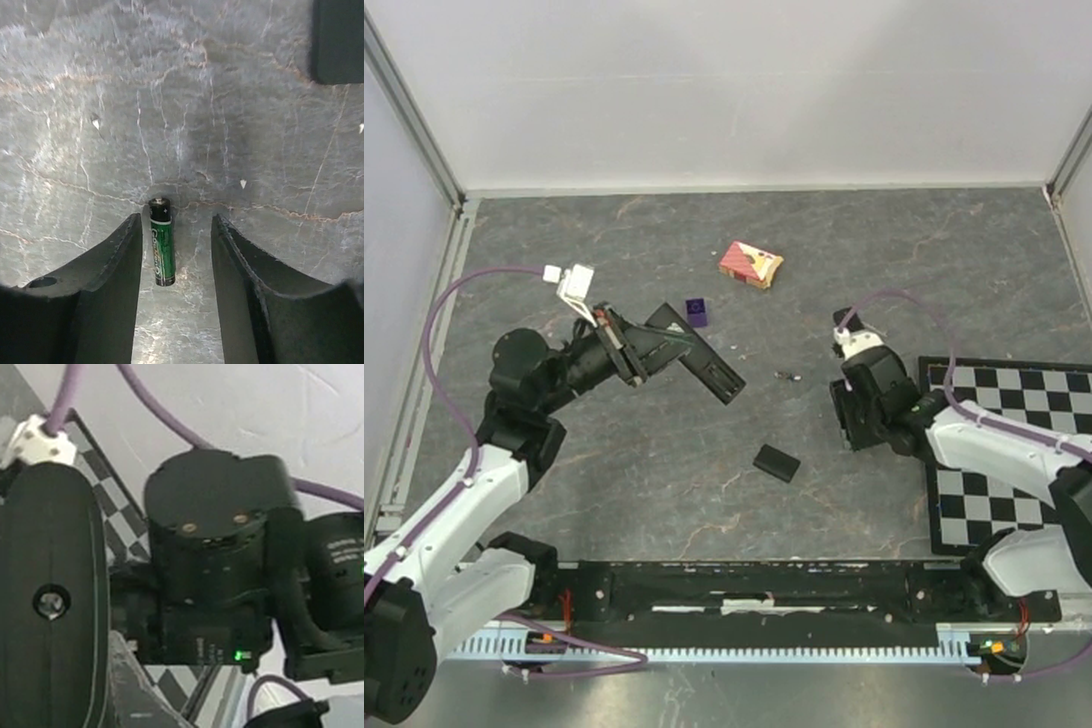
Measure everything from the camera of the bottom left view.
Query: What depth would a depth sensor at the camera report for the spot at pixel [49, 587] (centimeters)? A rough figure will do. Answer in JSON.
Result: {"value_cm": 9}
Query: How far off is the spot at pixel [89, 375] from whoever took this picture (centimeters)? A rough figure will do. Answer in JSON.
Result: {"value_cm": 82}
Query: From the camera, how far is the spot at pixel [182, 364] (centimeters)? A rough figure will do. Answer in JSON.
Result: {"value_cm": 80}
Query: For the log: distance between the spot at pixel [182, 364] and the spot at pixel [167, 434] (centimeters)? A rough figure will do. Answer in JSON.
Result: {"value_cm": 8}
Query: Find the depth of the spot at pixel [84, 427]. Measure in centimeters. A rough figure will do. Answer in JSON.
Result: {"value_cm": 82}
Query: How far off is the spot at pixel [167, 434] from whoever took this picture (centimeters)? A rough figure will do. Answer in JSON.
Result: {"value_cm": 83}
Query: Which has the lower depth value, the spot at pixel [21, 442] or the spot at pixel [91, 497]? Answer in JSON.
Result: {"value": "spot at pixel [91, 497]"}
